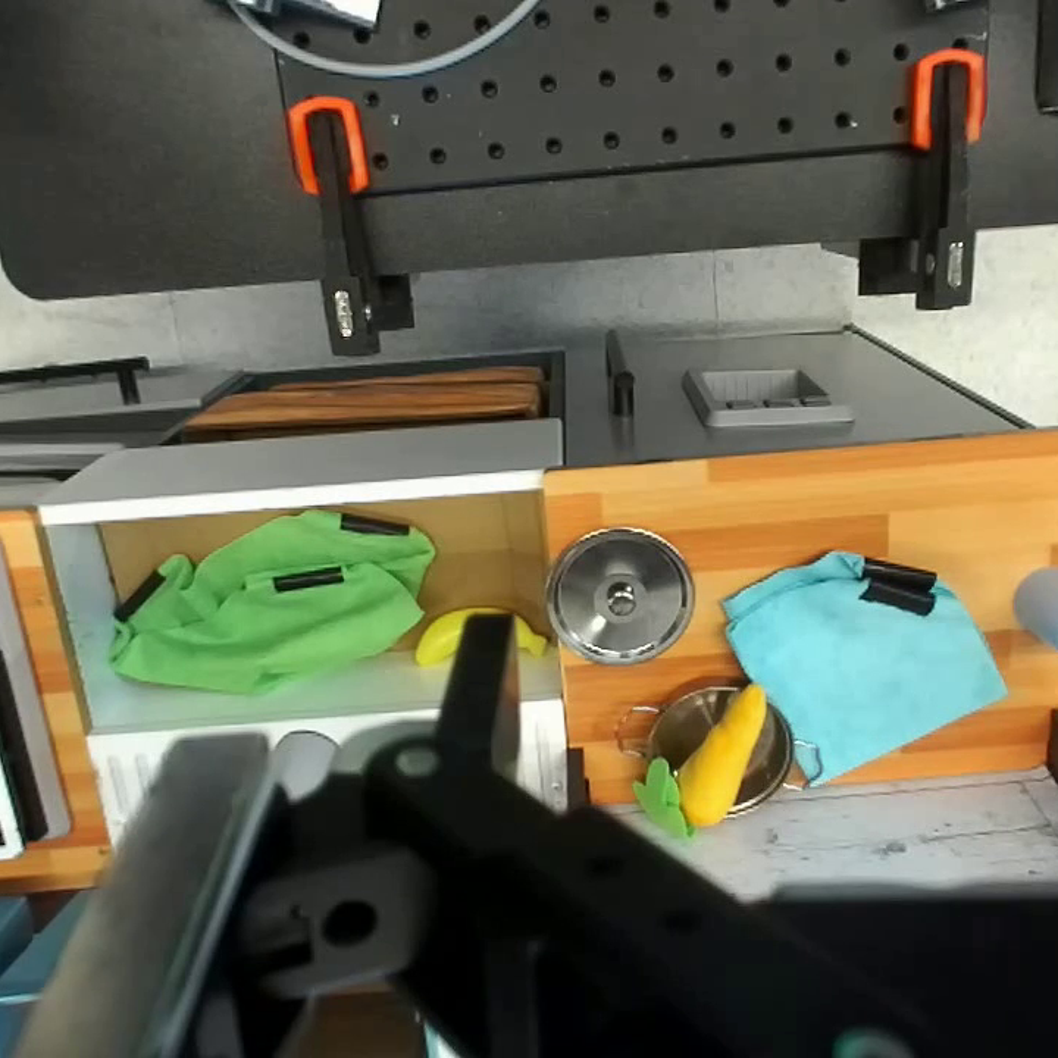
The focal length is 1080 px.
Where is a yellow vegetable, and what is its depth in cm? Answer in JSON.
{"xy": [725, 757], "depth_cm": 72.1}
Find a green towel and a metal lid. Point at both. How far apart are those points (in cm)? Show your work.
Green towel: pixel (279, 610), depth ≈ 80.7 cm
Metal lid: pixel (620, 595), depth ≈ 73.7 cm
Gap in the image plane ≈ 25.6 cm
Depth gap = 80.7 − 73.7 = 7.0 cm
Distance = √(gap in the image plane² + depth gap²) = √(25.6² + 7.0²) = 26.5 cm
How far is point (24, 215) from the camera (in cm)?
69.5
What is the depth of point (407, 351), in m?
1.264
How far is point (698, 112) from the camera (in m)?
0.668
